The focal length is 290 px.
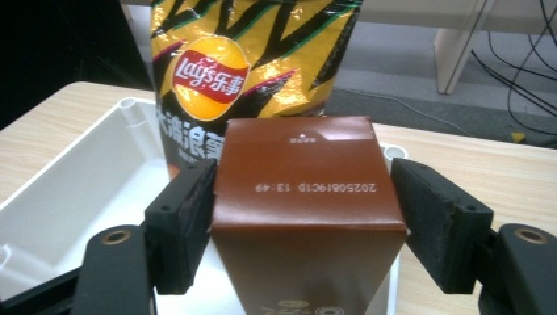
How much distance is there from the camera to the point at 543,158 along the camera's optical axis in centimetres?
32.9

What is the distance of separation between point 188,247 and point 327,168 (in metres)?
0.04

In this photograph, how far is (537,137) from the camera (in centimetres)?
123.5

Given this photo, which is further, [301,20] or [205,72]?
[205,72]

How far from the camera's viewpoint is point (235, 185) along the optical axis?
0.268 ft

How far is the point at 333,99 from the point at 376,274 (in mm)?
1472

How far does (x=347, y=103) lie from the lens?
57.76 inches

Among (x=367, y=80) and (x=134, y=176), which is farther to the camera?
(x=367, y=80)

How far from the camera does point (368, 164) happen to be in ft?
0.27

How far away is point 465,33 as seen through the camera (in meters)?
1.25

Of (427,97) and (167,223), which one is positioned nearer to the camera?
(167,223)

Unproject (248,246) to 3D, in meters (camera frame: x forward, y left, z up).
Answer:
(0.079, 0.008, -0.024)

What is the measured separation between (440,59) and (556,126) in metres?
0.62

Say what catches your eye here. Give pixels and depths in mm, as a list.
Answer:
- brown carton [309,217]: 73 mm

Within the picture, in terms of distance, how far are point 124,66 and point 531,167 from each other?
1.43 meters

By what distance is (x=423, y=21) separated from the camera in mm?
1273

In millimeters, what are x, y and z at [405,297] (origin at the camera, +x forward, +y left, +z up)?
(234, -105, -115)

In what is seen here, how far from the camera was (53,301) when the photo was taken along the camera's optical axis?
0.06 meters
